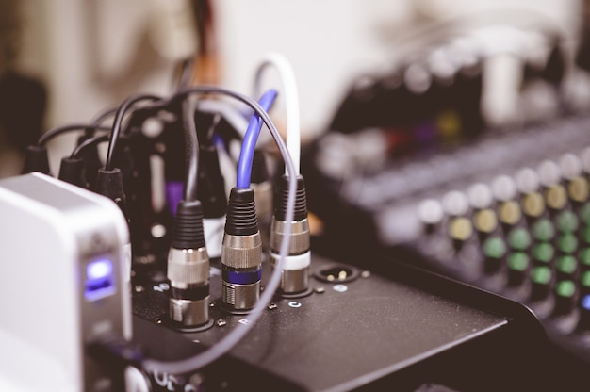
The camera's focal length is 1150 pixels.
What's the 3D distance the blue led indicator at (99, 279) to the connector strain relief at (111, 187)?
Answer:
Just about 8.5 cm.
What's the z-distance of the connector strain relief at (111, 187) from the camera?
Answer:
Roughly 54.0 cm.
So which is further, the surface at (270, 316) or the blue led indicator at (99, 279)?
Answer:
The surface at (270, 316) is farther.
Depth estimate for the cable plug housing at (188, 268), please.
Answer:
Depth: 51.3 cm.
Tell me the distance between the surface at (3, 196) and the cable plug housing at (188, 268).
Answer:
8.8 cm
